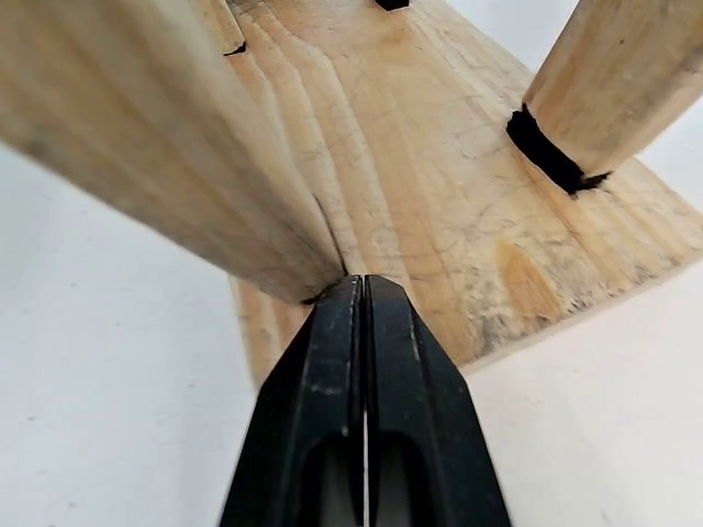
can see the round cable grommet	No.
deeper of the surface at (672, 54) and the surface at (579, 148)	The surface at (579, 148).
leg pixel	(166, 144)
